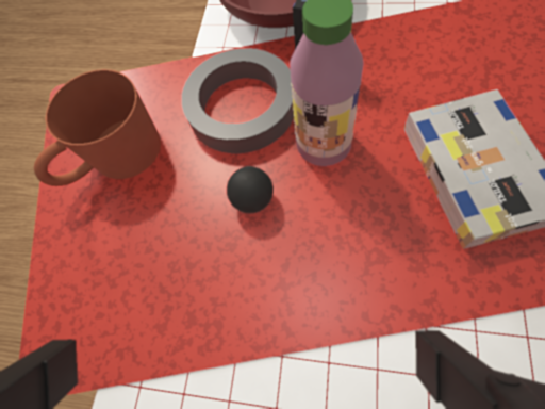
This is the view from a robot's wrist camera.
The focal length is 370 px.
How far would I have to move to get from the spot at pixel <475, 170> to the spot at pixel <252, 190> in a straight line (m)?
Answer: Approximately 0.176 m
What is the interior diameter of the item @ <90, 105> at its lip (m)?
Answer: Approximately 0.076 m
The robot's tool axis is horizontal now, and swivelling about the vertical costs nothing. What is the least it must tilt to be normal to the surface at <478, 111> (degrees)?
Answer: Approximately 90°
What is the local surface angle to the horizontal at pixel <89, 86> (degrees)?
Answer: Approximately 86°
